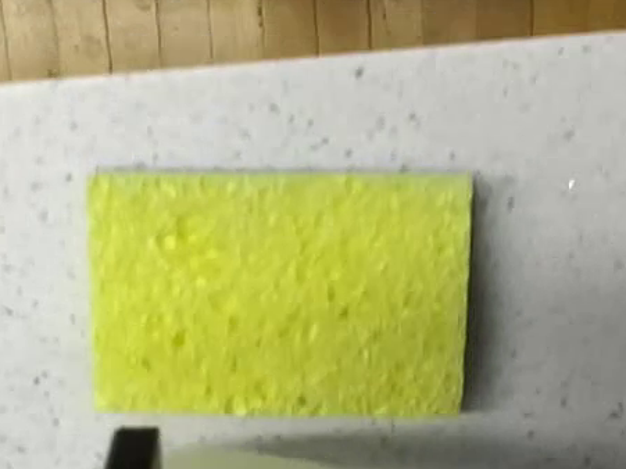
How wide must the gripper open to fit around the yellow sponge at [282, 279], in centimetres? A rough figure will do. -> Looks like 7 cm.
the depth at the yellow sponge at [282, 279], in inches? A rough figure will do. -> About 12 in from the camera.
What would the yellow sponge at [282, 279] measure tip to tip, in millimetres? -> I'd say 112 mm.
